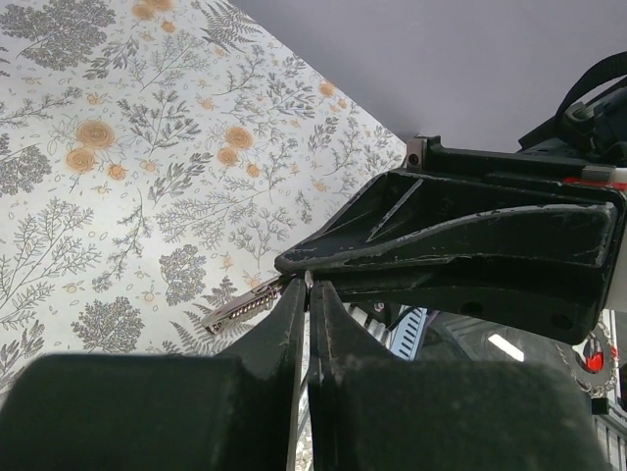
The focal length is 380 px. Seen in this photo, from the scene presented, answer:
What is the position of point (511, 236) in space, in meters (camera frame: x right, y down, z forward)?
(0.071, -0.001, 0.138)

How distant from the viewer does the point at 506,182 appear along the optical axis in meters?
0.152

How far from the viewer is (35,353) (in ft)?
1.116

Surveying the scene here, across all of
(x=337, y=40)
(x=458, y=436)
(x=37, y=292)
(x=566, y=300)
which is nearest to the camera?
(x=458, y=436)

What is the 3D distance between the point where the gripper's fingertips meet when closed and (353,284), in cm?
2.1

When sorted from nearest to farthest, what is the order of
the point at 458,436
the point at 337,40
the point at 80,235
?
the point at 458,436 → the point at 80,235 → the point at 337,40

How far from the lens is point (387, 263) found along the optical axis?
0.151m

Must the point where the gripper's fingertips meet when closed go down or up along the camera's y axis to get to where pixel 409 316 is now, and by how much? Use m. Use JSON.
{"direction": "down", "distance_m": 0.093}

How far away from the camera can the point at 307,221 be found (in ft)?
1.784

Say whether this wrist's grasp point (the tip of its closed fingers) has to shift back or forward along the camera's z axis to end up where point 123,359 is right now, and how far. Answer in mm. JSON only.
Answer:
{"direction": "back", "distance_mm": 116}

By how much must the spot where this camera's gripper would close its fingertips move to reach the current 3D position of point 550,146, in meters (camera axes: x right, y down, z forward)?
(0.134, -0.071, 0.061)

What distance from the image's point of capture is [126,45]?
52.3 centimetres

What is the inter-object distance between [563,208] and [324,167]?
491 mm

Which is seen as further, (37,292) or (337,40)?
(337,40)

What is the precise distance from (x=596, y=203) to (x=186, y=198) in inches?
16.91

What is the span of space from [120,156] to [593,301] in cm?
47.6

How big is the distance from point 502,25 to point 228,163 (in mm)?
469

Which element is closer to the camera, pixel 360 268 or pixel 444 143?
pixel 360 268

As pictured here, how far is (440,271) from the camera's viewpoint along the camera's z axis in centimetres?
15.8

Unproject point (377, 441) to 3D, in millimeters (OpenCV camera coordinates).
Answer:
(5, 16, 29)

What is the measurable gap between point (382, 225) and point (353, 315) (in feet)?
1.215

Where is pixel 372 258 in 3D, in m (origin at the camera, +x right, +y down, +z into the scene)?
(0.022, 0.007, 0.150)

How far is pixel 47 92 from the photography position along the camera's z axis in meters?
0.443

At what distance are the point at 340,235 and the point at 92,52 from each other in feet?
1.659

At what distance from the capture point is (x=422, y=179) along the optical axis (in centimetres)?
17.4

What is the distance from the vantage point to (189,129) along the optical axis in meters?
0.515

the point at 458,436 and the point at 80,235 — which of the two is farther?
the point at 80,235
